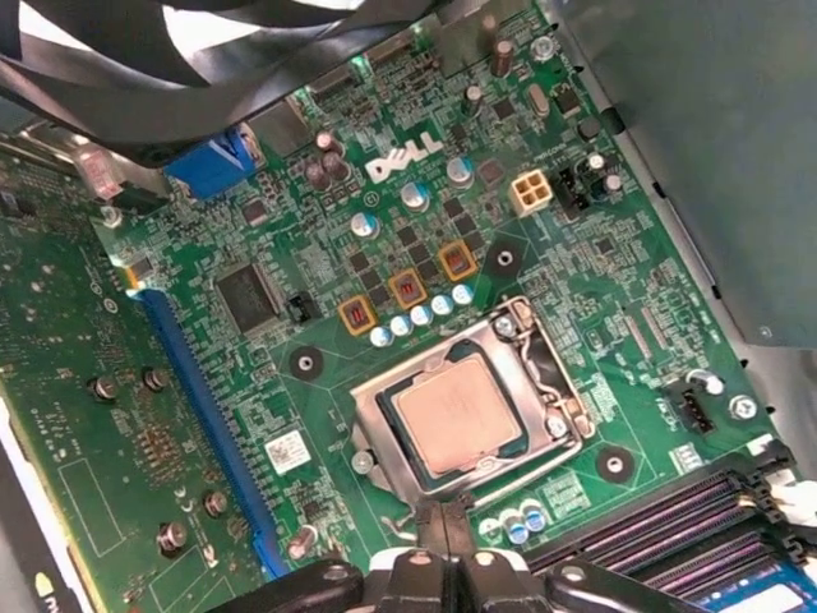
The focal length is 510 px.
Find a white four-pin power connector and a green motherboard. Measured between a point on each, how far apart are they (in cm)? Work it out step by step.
White four-pin power connector: pixel (530, 194), depth ≈ 15.5 cm
Green motherboard: pixel (115, 423), depth ≈ 12.7 cm
Difference across the image ≈ 12.9 cm
Depth difference = 15.5 - 12.7 = 2.8 cm
Total distance = √(difference across the image² + depth difference²) = √(12.9² + 2.8²) = 13.2 cm
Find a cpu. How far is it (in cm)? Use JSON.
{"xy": [453, 423], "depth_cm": 16.0}
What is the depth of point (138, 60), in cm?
10.3
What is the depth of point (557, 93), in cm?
16.5
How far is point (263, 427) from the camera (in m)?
0.172
